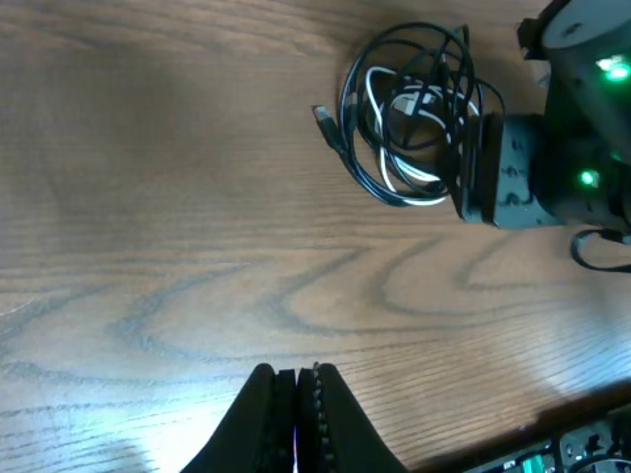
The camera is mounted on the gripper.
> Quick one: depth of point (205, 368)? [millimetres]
about 325 millimetres
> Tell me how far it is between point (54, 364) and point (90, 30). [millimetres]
about 250 millimetres
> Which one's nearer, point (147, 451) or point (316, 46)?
point (147, 451)
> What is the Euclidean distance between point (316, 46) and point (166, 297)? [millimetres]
about 260 millimetres
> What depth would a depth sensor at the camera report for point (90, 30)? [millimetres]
about 320 millimetres
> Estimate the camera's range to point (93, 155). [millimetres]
about 311 millimetres
